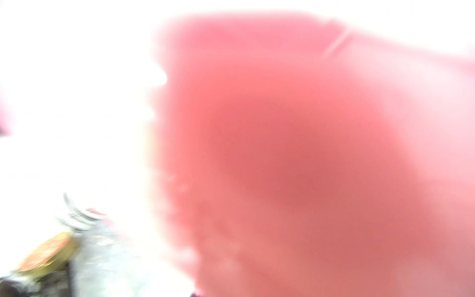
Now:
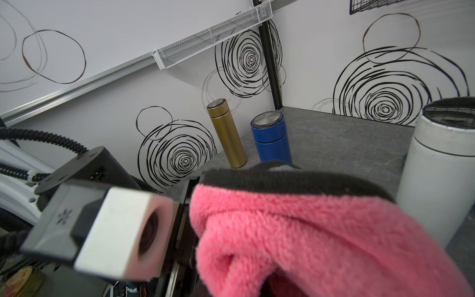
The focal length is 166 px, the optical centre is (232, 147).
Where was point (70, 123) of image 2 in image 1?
out of view
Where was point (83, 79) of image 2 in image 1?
out of view
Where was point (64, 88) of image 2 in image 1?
out of view
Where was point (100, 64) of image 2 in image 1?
out of view
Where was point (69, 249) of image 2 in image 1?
moved
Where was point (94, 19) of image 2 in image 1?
out of view
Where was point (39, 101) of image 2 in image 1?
out of view
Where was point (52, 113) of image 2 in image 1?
out of view
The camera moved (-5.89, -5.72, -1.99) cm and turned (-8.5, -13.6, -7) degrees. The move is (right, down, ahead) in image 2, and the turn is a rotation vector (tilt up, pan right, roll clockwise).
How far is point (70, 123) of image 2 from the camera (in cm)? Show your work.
In image 1: out of view, so can't triangulate
Depth by eye ≈ 48.1 cm
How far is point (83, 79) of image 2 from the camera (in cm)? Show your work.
In image 1: out of view, so can't triangulate
Depth by eye ≈ 47.0 cm
